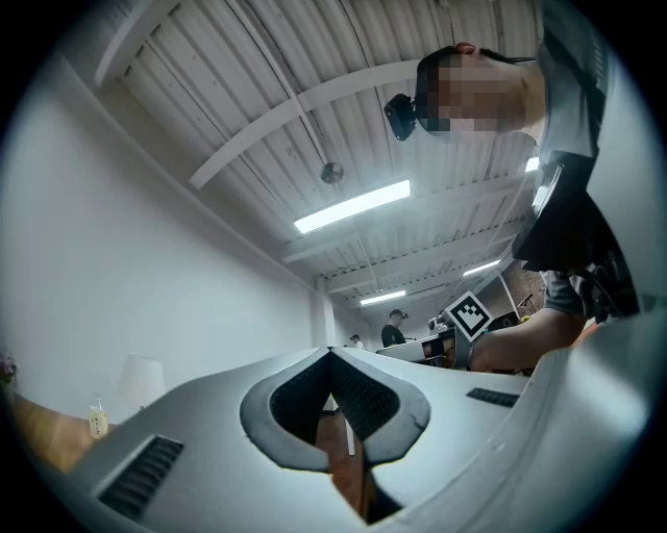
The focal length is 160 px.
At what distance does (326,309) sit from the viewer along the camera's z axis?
291.7cm

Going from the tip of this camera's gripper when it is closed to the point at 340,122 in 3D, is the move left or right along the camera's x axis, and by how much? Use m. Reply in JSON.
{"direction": "right", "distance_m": 0.067}

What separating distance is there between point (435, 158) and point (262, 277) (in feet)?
8.289

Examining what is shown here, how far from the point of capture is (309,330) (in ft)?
8.390

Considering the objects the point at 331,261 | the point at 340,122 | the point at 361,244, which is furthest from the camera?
the point at 331,261

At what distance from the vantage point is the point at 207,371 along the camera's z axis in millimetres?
942

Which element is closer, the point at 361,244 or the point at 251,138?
the point at 251,138

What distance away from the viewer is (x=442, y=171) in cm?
150.0

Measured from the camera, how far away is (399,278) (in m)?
3.766

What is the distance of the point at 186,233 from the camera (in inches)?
43.99

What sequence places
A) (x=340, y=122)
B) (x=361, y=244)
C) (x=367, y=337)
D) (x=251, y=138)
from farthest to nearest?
(x=367, y=337) > (x=361, y=244) > (x=340, y=122) > (x=251, y=138)

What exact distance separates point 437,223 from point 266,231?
2634mm

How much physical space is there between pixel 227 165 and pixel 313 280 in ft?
7.802

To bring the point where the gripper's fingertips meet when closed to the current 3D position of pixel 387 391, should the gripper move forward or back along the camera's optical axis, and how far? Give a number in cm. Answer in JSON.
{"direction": "back", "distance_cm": 4.6}

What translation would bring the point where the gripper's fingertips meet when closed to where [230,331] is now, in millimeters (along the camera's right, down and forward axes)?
(-982, 610, 1192)

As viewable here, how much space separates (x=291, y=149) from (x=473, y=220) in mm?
3055

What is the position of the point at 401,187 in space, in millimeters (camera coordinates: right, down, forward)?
(566, -610, 1139)

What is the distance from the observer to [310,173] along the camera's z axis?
1496 mm

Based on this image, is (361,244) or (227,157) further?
(361,244)

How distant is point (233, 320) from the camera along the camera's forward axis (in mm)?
1377

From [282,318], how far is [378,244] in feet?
6.244

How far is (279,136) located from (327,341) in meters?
2.858

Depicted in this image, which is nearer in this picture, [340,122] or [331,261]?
[340,122]

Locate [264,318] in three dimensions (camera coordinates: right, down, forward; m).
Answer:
(-0.818, 0.667, 1.768)

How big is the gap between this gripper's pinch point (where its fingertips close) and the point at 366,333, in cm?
541.6

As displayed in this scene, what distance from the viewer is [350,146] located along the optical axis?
1.289m

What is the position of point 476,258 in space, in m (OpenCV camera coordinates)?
(3.855, -0.121, 3.311)
